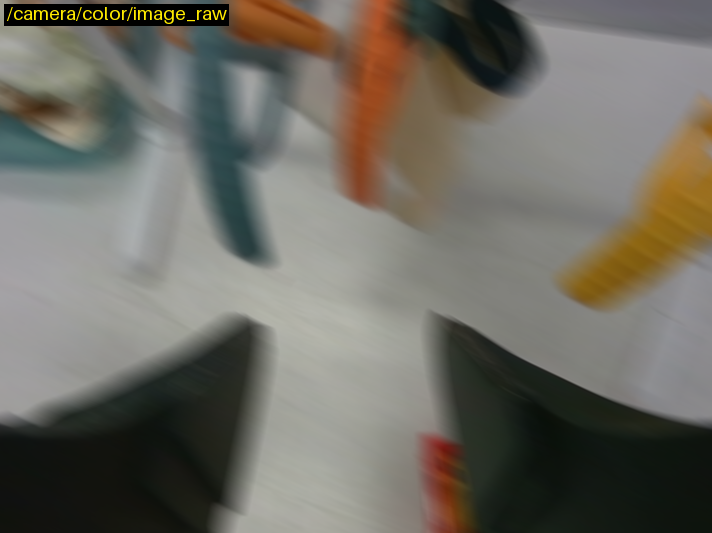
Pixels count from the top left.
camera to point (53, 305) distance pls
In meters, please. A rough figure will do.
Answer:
0.52
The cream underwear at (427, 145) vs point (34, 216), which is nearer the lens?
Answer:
cream underwear at (427, 145)
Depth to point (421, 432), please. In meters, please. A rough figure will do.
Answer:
0.45
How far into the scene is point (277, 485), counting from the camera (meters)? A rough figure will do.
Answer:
0.45
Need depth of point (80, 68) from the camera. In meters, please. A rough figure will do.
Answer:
0.48
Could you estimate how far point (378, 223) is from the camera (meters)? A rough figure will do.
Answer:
0.51
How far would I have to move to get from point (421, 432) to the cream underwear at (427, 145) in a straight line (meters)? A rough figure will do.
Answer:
0.30
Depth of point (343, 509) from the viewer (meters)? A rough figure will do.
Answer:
0.44
